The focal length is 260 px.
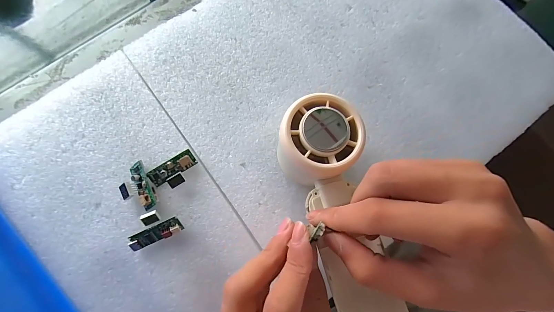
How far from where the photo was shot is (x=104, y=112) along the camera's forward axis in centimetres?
22.6

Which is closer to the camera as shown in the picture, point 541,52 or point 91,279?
point 91,279

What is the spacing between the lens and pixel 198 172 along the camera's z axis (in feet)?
0.71

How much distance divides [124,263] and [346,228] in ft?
0.57

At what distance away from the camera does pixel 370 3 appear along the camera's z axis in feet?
0.84

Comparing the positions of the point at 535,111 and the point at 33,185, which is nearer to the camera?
the point at 33,185

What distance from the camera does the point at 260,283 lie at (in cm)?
14.9

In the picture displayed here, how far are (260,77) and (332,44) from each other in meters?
0.07

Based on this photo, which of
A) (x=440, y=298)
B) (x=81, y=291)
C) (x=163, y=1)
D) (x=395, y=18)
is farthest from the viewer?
(x=163, y=1)

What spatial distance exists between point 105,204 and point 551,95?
16.08 inches

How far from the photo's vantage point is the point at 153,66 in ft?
0.77

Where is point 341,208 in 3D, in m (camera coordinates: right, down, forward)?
(0.037, 0.030, 0.152)

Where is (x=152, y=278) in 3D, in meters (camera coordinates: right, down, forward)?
(-0.095, 0.094, 0.200)

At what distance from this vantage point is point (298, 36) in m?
0.24

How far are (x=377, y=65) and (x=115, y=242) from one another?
268 millimetres

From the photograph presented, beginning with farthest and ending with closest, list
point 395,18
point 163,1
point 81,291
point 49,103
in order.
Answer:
point 163,1, point 395,18, point 49,103, point 81,291

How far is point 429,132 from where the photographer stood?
225 mm

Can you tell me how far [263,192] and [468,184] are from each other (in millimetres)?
136

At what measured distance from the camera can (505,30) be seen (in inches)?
10.09

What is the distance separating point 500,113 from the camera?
23.6 centimetres

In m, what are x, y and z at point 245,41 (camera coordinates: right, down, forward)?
(-0.029, -0.106, 0.242)

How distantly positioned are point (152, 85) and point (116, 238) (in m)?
0.13

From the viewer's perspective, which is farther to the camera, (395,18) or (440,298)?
(395,18)
